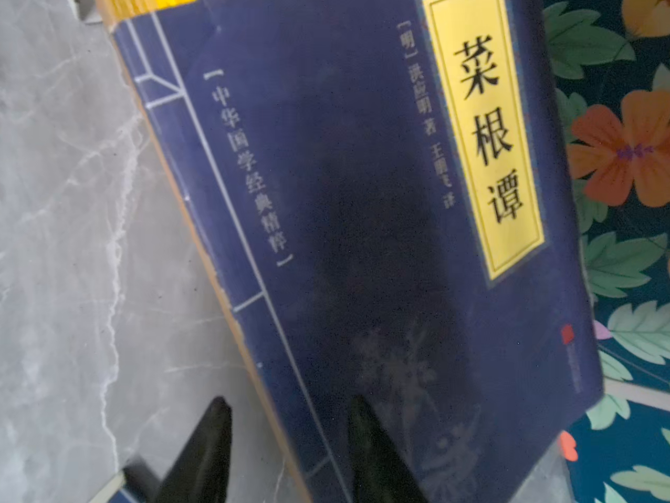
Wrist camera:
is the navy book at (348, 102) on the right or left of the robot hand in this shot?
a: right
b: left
a
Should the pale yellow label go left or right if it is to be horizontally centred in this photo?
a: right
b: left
b
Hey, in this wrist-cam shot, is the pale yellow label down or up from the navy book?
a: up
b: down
a
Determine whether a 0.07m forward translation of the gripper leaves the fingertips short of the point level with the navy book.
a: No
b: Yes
a
